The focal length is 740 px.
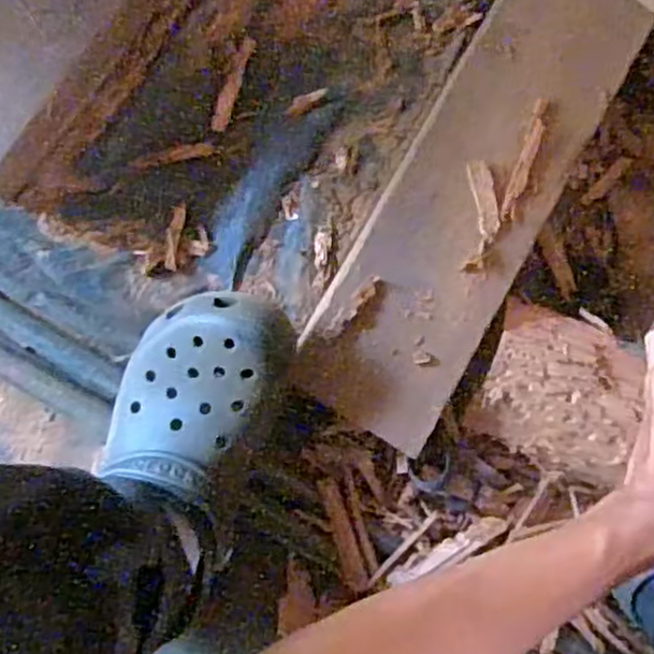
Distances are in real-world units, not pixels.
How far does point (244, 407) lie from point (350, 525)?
141 millimetres

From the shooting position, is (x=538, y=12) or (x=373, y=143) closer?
(x=538, y=12)

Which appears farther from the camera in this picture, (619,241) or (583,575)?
(619,241)

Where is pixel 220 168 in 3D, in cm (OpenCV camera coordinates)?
(-8.8, -13.3, 60.2)

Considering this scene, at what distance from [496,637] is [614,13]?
45.6cm

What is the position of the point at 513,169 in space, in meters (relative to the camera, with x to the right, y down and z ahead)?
(0.142, -0.122, 0.553)

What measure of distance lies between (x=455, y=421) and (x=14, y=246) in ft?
1.222

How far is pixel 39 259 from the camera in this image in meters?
0.574

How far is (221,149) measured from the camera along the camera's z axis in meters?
0.600

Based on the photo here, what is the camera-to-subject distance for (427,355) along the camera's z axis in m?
0.554

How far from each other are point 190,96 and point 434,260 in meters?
0.241

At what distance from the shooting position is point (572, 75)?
21.85 inches

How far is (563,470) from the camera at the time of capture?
597mm

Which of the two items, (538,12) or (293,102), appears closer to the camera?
(538,12)

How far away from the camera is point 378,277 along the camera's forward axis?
0.544 m

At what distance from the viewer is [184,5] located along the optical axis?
57.5 cm

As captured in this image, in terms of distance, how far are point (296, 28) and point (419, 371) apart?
0.985 feet

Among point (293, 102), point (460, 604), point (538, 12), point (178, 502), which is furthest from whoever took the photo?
point (293, 102)

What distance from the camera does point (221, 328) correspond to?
1.632ft

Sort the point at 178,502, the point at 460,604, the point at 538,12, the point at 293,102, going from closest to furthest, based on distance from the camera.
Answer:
the point at 460,604 → the point at 178,502 → the point at 538,12 → the point at 293,102

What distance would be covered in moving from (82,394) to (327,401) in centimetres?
19.9

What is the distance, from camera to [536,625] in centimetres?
36.2

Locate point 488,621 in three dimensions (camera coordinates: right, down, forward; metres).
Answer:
(0.074, 0.134, 0.352)
